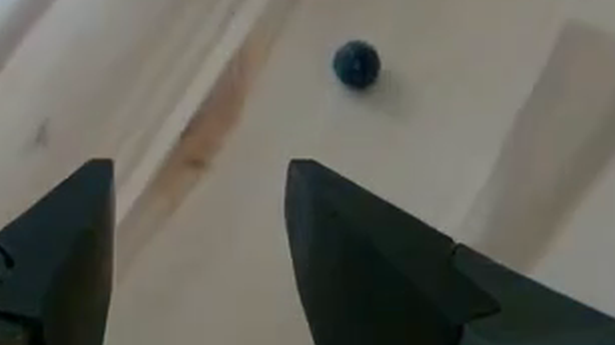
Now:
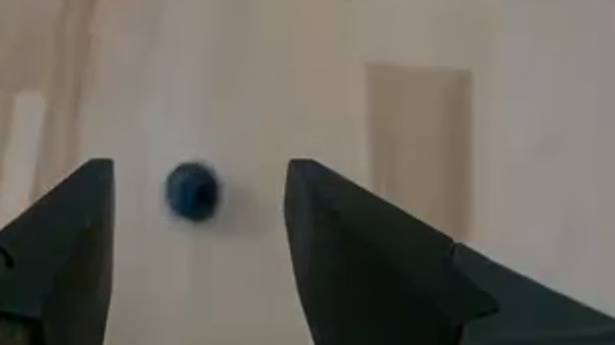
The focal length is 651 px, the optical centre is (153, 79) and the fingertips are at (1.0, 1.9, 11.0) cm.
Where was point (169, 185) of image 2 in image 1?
[337, 55]
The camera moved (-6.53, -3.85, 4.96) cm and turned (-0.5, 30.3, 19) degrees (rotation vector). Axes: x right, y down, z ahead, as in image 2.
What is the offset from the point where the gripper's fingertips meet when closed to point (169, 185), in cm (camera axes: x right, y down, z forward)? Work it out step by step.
Match in image 1: (337, 55)
Lens distortion: small
Without the rotation = (337, 55) rotated by (0.5, -30.3, -19) degrees = (-28, 49)
Disparity in x = -28 − 169 = -197 px
Pixels from centre = -28 − 153 = -181 px
Depth = (focal length × move right − pixels from centre × move ahead) ÷ disparity = (651 × (-6.53) − (-181) × 4.96) ÷ (-197) = (-4251.03 − (-897.76)) ÷ (-197) = -3353.27 ÷ (-197) = 17.0 cm
Right of the camera = (x − centre x) × depth ÷ focal length = (169 − 153) × 17.0 ÷ 651 = 0.4 cm
Down from the camera = (y − centre y) × depth ÷ focal length = (185 − 79) × 17.0 ÷ 651 = 2.8 cm
Offset = (right, down, depth) − fingertips = (0.4, 2.8, 17.0) − (1.0, 1.9, 11.0) = (-0.6, 0.9, 6.0) cm
Would the fingertips close on that exact spot? no
